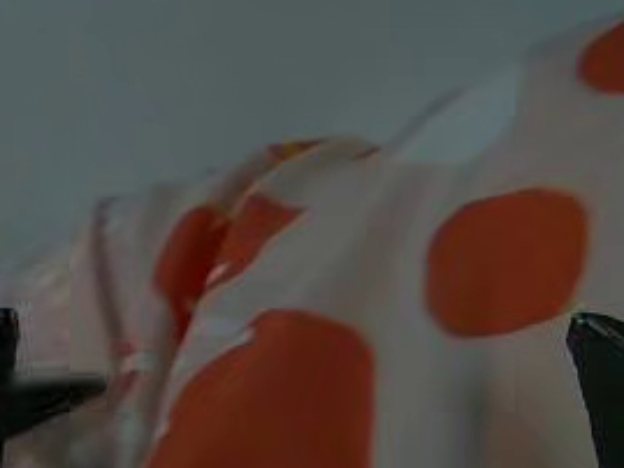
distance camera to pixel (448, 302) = 6.9 in
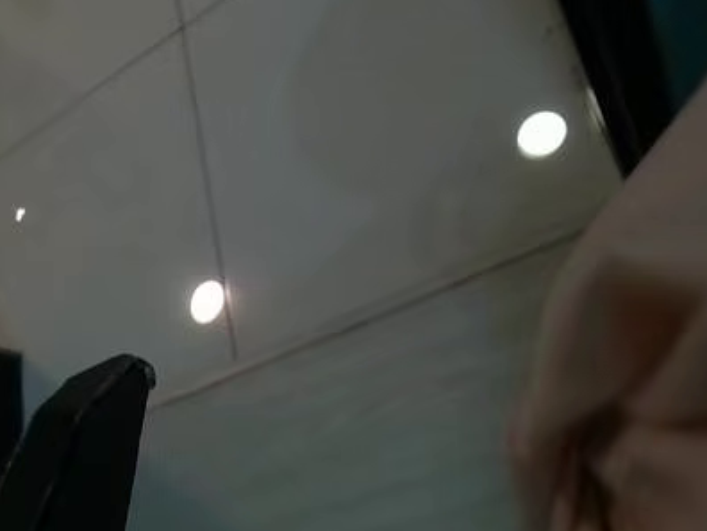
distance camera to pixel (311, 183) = 33.9 in
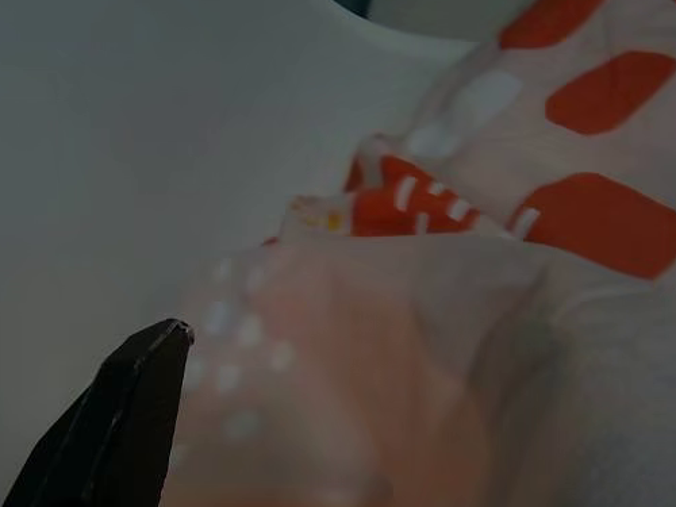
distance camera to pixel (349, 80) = 16.4 in
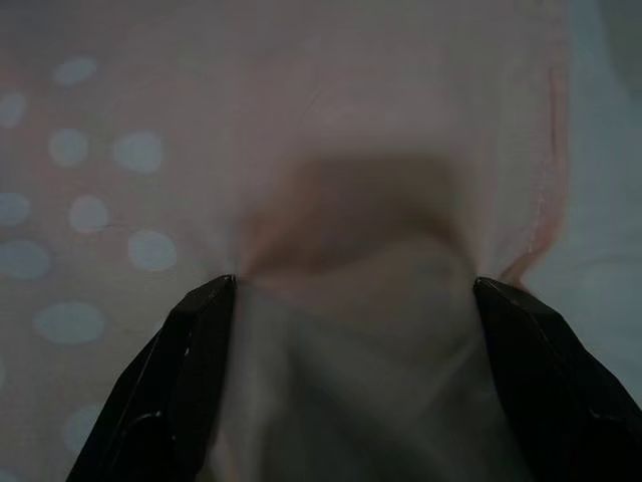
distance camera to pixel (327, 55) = 4.4 in
